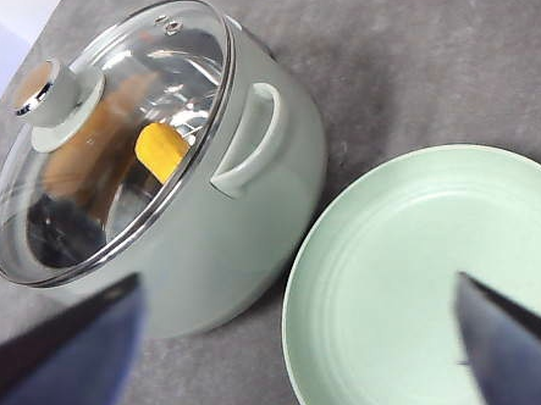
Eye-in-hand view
viewer distance to pixel x=473, y=78 (centimetres): 39.8
pixel x=308, y=28 camera distance (centimetres): 54.8
distance camera to pixel x=351, y=282 (centimetres): 37.6
pixel x=473, y=78 / pixel x=347, y=143 distance (centimetres): 10.8
pixel x=38, y=21 depth estimate (centimetres): 124.4
